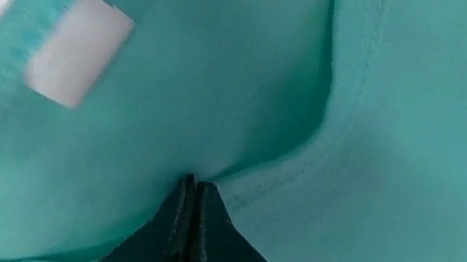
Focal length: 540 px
Please say whether the small white tag is too wide for gripper fingers that open to 30 mm.
a) Yes b) No
-> b
which direction does the small white tag have to move sideways to be centered in the pic?
a) left b) right
-> b
